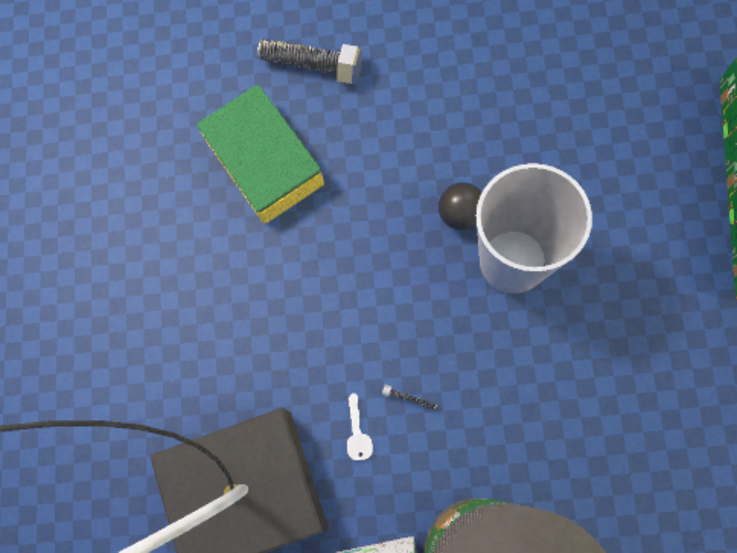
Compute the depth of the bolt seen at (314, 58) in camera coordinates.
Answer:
about 650 millimeters
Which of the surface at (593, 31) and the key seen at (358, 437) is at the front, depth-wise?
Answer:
the key seen at (358, 437)
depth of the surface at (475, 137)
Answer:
about 643 millimeters
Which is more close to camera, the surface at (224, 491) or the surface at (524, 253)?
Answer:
the surface at (224, 491)
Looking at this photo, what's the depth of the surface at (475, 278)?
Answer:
about 607 millimeters
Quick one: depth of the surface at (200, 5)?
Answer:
about 700 millimeters
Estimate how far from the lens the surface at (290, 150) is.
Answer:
about 615 millimeters
